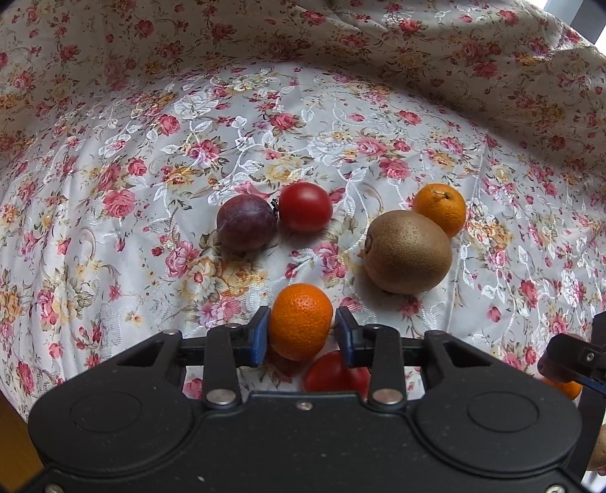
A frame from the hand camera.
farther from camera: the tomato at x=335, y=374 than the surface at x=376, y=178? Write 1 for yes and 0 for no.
0
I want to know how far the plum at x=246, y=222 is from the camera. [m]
I'd estimate 0.157 meters.
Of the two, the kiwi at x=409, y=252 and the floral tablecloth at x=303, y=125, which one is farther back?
Probably the floral tablecloth.
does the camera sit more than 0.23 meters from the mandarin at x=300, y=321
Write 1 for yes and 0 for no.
0
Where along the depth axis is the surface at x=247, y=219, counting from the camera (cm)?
About 15.7 centimeters.
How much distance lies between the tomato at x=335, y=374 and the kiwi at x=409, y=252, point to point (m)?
0.074 meters or so.
